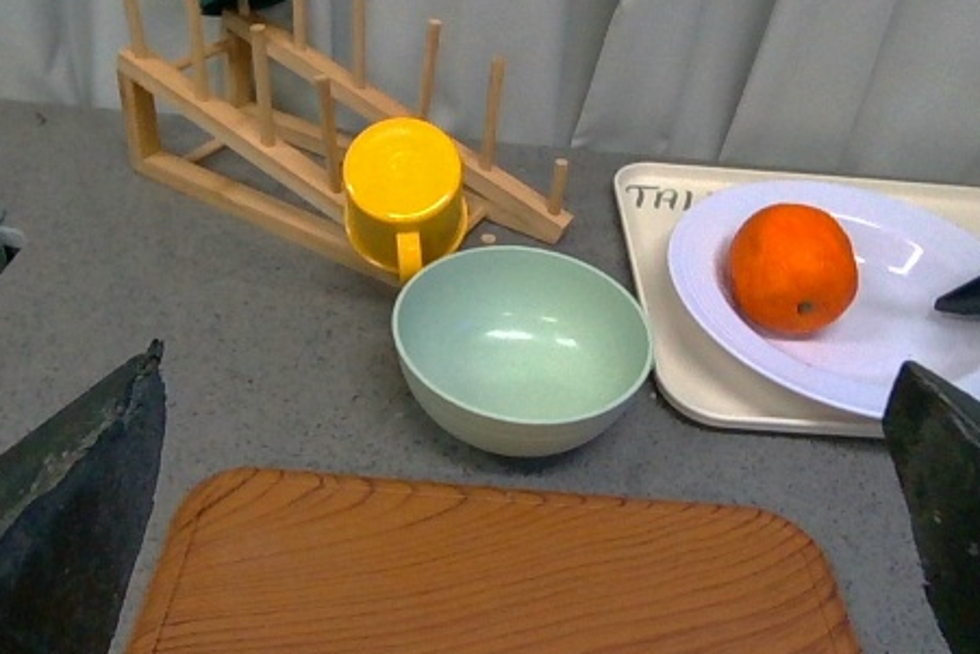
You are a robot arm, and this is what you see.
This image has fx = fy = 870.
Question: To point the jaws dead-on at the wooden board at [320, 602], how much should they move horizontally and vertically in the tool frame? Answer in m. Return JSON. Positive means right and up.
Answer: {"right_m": -0.060, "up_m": -0.258}

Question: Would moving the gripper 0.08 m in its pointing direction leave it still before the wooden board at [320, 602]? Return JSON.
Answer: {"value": true}

